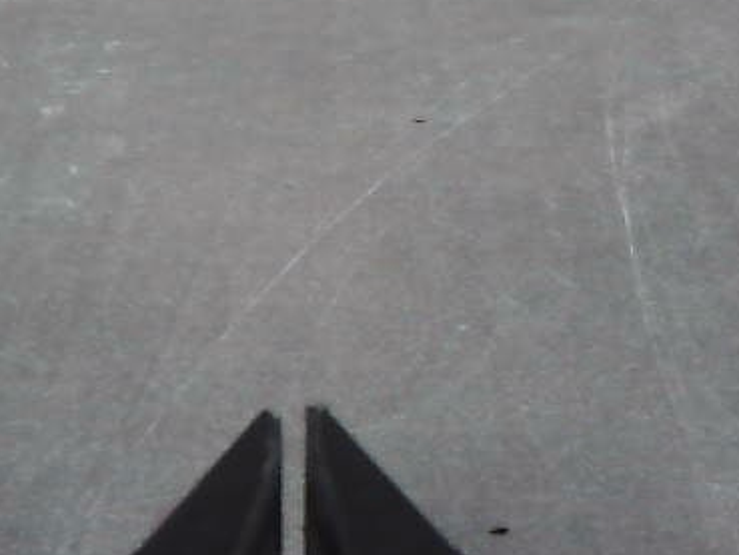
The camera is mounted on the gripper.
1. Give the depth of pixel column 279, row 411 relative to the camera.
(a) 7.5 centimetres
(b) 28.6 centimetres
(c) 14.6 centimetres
b
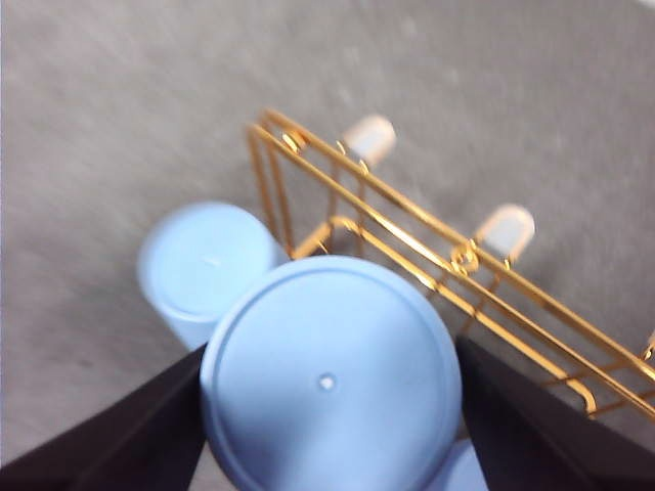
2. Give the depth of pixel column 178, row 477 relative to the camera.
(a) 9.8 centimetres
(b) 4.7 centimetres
a
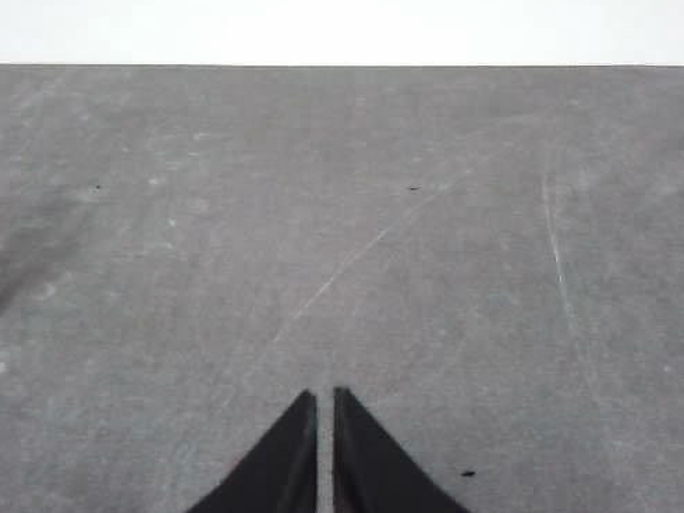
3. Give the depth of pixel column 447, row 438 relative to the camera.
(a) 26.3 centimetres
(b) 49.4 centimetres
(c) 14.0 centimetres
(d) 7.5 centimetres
a
